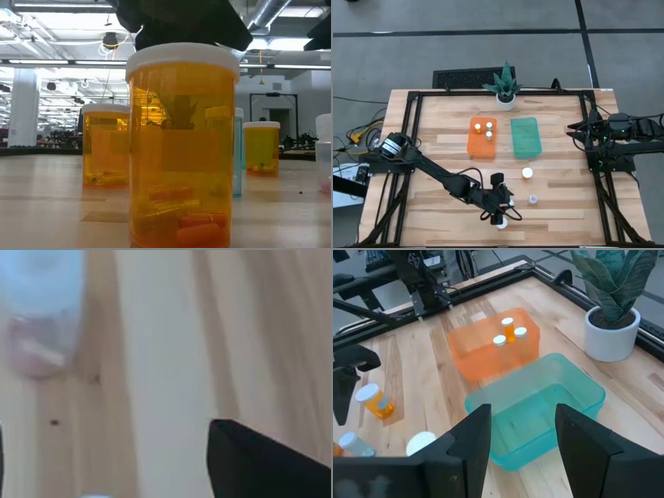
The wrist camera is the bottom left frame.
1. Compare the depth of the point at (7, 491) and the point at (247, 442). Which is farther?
point at (7, 491)
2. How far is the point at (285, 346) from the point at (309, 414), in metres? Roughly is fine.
0.03
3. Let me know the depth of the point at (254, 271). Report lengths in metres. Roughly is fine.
0.27
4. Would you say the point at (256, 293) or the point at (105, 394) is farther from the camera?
point at (256, 293)
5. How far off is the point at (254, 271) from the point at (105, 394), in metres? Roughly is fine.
0.10
